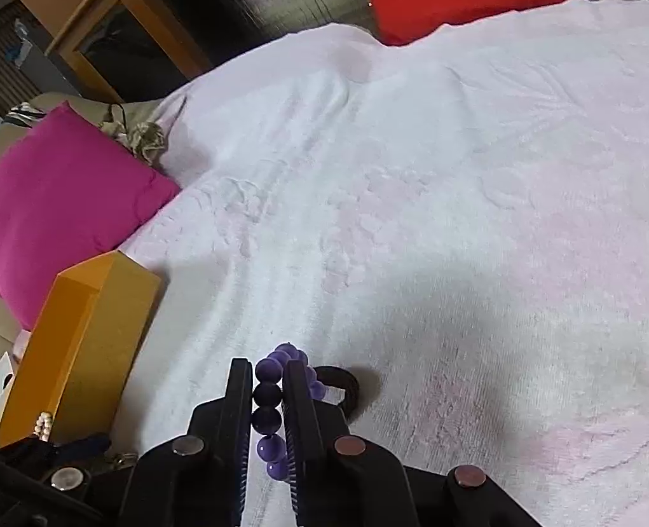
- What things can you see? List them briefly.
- Beaded loop, pink cushion, yellow-orange box, pale fabric, red object
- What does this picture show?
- It shows a black gripper with purple and black beads between its jaws, over a pale fabric surface with a pink cushion and an open yellow-orange box to the left.
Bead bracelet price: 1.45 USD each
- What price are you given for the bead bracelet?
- 1.45 USD each
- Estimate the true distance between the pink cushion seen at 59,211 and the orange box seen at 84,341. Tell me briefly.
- About 14.1 in.
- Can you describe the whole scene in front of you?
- My black gripper is holding a beaded loop with purple and black beads above a pale, pink-tinged fabric surface. On the left are a bright pink cushion and an open yellow-orange box. Something red and a wooden-framed object are at the top of the view.
